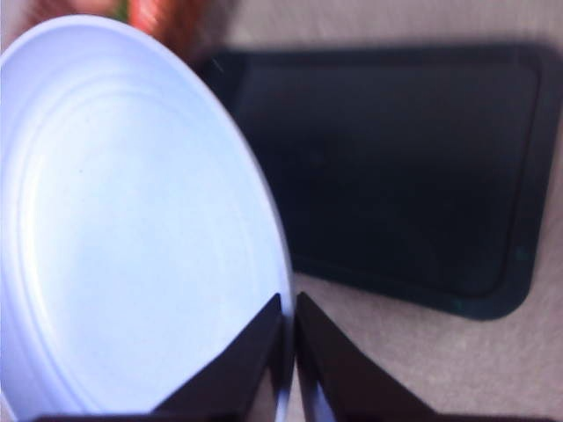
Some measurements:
### Please estimate how far the plate at 124,229 lies from pixel 214,394.
[A] 5 cm
[B] 11 cm
[B]

### Need depth of pixel 38,214 from the camera.
[A] 65 cm
[B] 35 cm
[C] 19 cm
[D] 120 cm
[C]

### Next: pixel 340,237 or pixel 214,394, which is closer to the camera?
[A] pixel 214,394
[B] pixel 340,237
[A]

### What is the distance between pixel 340,237 and pixel 283,303, measured point to point?
[A] 15 cm
[B] 26 cm
[A]

### Work out how far pixel 53,169 is from the camera's viewpoint.
[A] 10 cm
[B] 18 cm
[B]

### Is the plate at 124,229 nearer the camera than pixel 283,303, or is it the reverse?
[A] pixel 283,303
[B] the plate at 124,229
[A]

